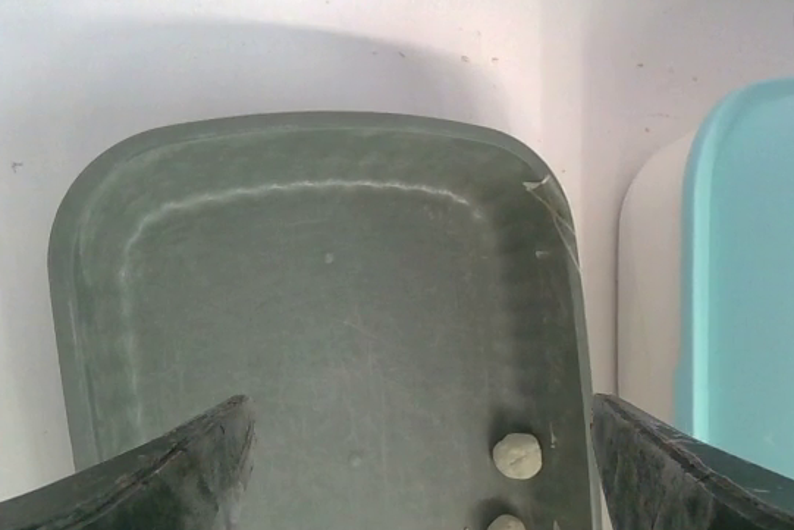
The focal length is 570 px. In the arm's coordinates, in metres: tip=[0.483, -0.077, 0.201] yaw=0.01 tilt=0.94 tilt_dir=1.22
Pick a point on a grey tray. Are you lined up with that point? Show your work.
Grey tray: at (361, 272)
Going straight down, the gripper lands at: (282, 368)
Gap right in the image ≈ 0.047 m
Gap up in the image ≈ 0.054 m
Image right, in the arm's axes = (cos(yaw), sin(yaw)) = (cos(0.01), sin(0.01)) = (1.000, 0.010)
Image up, in the arm's axes = (-sin(yaw), cos(yaw)) = (-0.010, 1.000)
Move = gap right * image right + gap up * image up = 0.047 * (1.000, 0.010) + 0.054 * (-0.010, 1.000) = (0.046, 0.054) m
New position = tip + move = (0.483, -0.077) + (0.046, 0.054) = (0.529, -0.023) m
Distance to move = sqrt(0.046^2 + 0.054^2) = 0.071 m
Lined up (within 0.02 m)? 0.071 >= 0.02, so no
